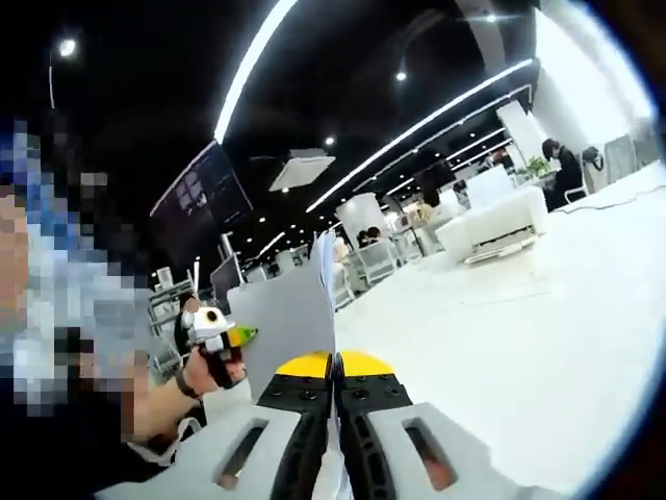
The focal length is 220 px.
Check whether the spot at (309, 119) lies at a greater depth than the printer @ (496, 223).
Yes.
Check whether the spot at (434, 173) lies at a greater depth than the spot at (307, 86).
Yes.
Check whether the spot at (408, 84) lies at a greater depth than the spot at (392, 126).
No.
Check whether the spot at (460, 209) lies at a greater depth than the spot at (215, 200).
Yes.
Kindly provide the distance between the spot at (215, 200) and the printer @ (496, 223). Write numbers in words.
One hundred four centimetres.
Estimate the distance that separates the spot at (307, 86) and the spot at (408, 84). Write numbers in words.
One hundred fifty-six centimetres.
